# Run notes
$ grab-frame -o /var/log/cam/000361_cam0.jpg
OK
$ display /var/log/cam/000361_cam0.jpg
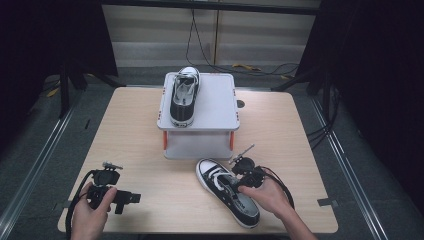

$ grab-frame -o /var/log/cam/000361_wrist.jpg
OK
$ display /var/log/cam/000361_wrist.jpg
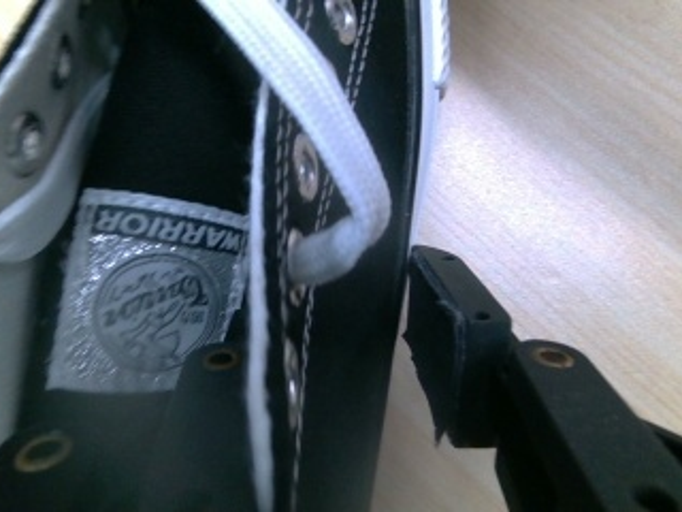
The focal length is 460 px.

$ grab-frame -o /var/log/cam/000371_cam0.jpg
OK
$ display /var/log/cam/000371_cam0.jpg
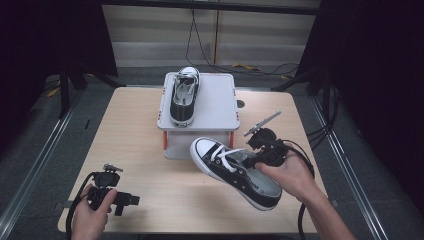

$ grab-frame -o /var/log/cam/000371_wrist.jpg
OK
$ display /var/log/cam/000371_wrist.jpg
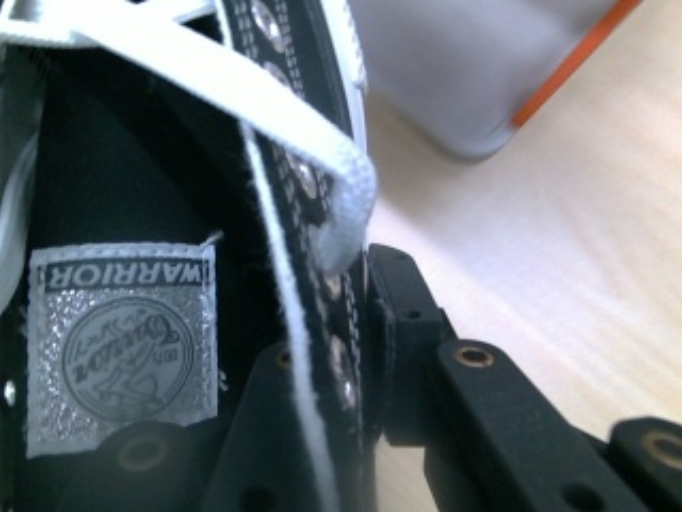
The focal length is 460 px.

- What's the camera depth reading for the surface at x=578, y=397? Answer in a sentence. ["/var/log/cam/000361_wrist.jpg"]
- From where the picture was taken, the surface at x=578, y=397 is about 64 mm away.
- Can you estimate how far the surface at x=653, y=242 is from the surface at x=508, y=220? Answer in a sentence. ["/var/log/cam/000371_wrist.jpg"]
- The segment joining the surface at x=508, y=220 and the surface at x=653, y=242 has a length of 79 mm.
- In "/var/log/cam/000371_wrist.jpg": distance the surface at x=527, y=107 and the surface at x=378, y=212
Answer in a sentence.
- The vector from the surface at x=527, y=107 to the surface at x=378, y=212 has a length of 98 mm.
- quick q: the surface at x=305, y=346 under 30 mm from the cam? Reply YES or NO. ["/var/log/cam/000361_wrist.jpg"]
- NO
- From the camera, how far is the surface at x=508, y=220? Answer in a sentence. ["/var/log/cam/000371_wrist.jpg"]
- The photo places the surface at x=508, y=220 at a depth of 269 mm.
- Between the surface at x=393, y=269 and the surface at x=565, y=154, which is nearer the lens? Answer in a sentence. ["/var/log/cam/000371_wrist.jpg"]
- Between the surface at x=565, y=154 and the surface at x=393, y=269, the one closer to the camera is the surface at x=393, y=269.
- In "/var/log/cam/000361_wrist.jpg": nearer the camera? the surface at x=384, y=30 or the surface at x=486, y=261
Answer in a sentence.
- From the camera's viewpoint, the closer of the surface at x=384, y=30 and the surface at x=486, y=261 is the surface at x=384, y=30.
